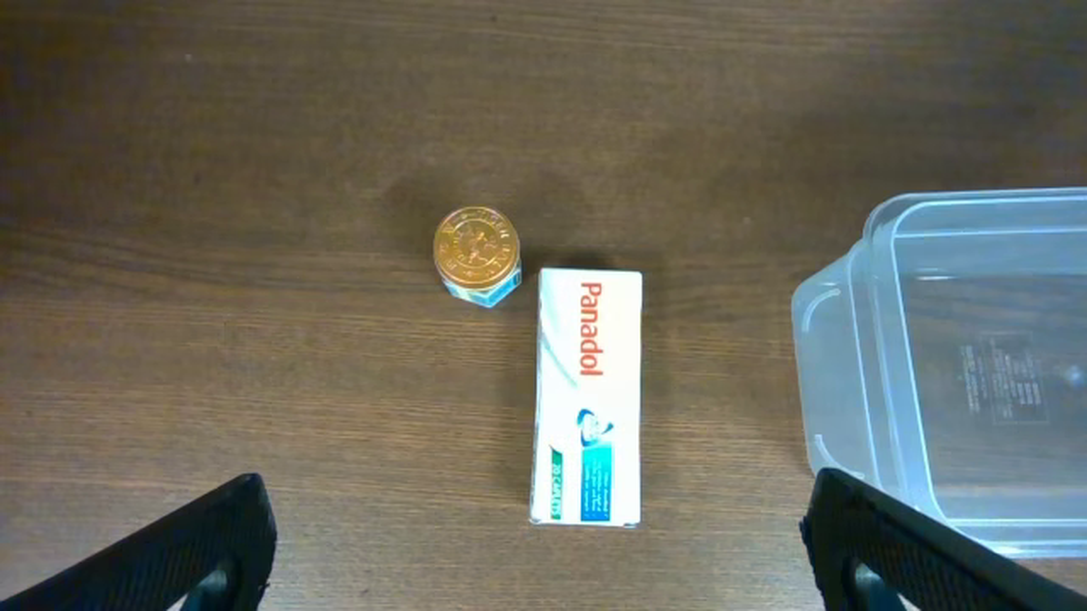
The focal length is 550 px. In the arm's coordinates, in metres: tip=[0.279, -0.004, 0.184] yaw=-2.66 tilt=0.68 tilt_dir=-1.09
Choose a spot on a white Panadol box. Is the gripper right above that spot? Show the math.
White Panadol box: at (586, 469)
Where the gripper would land: (541, 461)
Offset right in the picture ≈ 0.021 m
Offset up in the picture ≈ -0.003 m
Picture right, in the arm's axes = (cos(yaw), sin(yaw)) = (cos(-2.66), sin(-2.66)) = (-0.886, -0.463)
Picture up, in the arm's axes = (-sin(yaw), cos(yaw)) = (0.463, -0.886)
Move = offset right × picture right + offset up × picture up = 0.021 × (-0.886, -0.463) + (-0.003) × (0.463, -0.886) = (-0.020, -0.007) m
New position = tip + move = (0.279, -0.004) + (-0.020, -0.007) = (0.259, -0.011) m
Distance to move = √((-0.020)² + (-0.007)²) = 0.021 m
Lined up (within 0.02 m)? 0.021 ≥ 0.02, so no
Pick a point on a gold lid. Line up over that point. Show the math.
Gold lid: at (478, 246)
Where the gripper would land: (541, 461)
Offset right in the picture ≈ -0.030 m
Offset up in the picture ≈ 0.096 m
Picture right, in the arm's axes = (cos(yaw), sin(yaw)) = (cos(-2.66), sin(-2.66)) = (-0.886, -0.463)
Picture up, in the arm's axes = (-sin(yaw), cos(yaw)) = (0.463, -0.886)
Move = offset right × picture right + offset up × picture up = -0.030 × (-0.886, -0.463) + 0.096 × (0.463, -0.886) = (0.071, -0.071) m
New position = tip + move = (0.279, -0.004) + (0.071, -0.071) = (0.350, -0.075) m
Distance to move = √(0.071² + (-0.071)²) = 0.100 m
Lined up already (within 0.02 m)? 0.100 ≥ 0.02, so no
